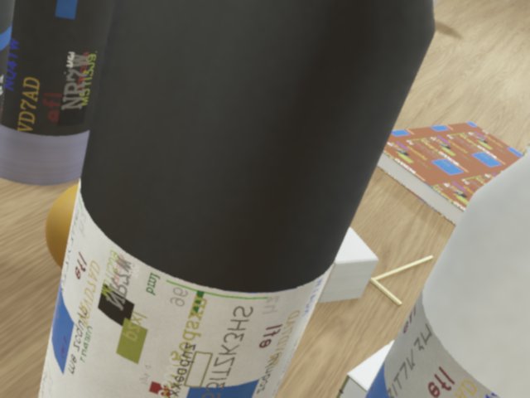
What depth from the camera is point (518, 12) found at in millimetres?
1664

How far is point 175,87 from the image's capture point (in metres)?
0.167

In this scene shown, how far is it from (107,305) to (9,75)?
27.8cm

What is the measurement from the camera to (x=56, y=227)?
0.383 metres

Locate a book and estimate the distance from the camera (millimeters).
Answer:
[445, 163], 685 millimeters

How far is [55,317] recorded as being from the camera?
240mm

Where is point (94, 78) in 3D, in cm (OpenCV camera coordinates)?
(-11.3, -8.0, 45.6)

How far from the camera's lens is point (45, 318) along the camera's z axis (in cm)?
37.6

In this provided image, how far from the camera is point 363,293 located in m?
0.485

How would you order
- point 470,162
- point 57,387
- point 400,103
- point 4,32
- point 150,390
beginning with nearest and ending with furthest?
1. point 400,103
2. point 150,390
3. point 57,387
4. point 4,32
5. point 470,162

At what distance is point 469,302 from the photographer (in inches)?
7.90

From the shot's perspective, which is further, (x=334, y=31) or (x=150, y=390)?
(x=150, y=390)

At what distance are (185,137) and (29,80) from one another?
299 mm

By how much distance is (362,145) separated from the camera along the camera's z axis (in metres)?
0.181

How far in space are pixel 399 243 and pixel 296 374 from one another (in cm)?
19.8

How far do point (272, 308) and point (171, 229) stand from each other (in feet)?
0.135

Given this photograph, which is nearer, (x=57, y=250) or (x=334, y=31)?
(x=334, y=31)

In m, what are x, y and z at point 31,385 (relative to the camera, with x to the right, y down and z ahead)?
(-0.114, 0.091, 0.336)
